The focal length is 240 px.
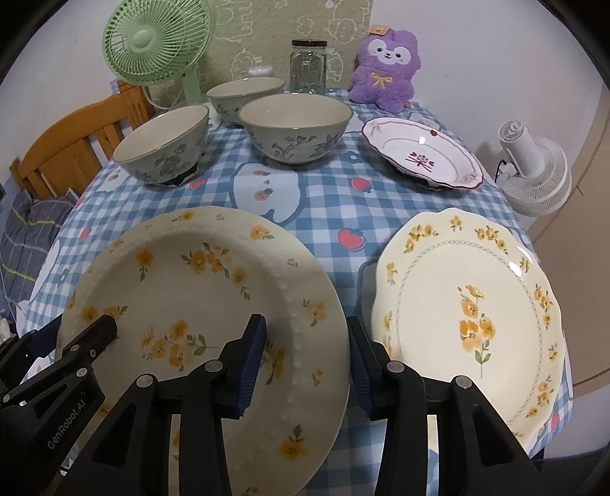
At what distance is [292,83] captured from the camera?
0.384 metres

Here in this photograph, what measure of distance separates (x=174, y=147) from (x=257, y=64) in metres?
0.417

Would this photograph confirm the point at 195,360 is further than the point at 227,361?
Yes

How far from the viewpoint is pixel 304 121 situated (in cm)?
26.3

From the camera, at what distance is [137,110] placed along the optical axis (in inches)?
15.99

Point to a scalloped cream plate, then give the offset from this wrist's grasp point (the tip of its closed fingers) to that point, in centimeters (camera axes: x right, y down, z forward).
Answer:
[469, 309], offset (13.8, 0.3, 2.9)

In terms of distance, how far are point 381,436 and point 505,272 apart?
0.621 feet

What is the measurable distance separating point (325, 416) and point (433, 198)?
0.255 m

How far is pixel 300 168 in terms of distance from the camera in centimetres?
26.3

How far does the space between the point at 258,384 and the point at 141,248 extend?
126 millimetres

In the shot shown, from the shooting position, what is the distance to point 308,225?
21.1 centimetres

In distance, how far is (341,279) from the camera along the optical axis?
18.3 cm

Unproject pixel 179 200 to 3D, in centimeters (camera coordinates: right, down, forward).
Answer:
(-13.9, -7.0, 23.3)

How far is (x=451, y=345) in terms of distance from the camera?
0.470ft

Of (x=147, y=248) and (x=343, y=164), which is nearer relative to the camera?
(x=147, y=248)

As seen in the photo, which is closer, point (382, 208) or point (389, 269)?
point (389, 269)

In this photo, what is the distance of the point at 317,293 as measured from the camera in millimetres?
118

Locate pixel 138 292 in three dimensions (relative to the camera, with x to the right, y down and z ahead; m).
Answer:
(-0.123, 0.022, 0.144)
